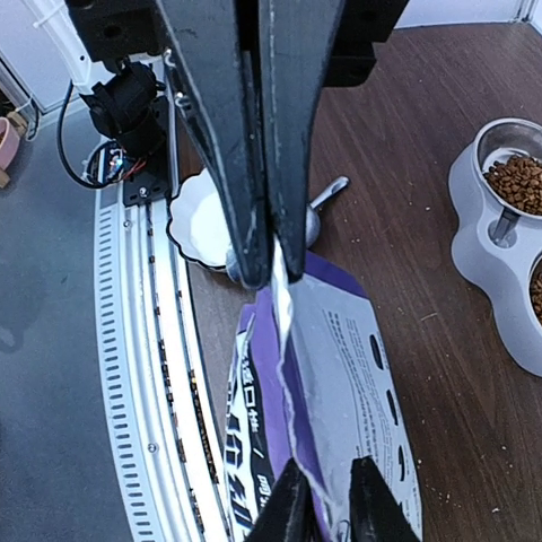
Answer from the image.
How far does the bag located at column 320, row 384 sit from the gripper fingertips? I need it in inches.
around 1.2 inches
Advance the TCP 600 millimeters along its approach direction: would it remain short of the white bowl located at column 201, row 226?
no
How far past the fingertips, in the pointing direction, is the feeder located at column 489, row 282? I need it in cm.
around 28.2 centimeters
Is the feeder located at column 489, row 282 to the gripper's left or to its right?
right
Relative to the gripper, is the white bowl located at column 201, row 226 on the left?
yes
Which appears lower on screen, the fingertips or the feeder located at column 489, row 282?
the fingertips
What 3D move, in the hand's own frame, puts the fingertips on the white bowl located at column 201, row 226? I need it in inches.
left: 5.8 inches / down: 1.6 inches / forward: 13.8 inches
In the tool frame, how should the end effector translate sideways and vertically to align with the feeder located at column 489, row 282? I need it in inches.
right: 6.8 inches / down: 3.2 inches
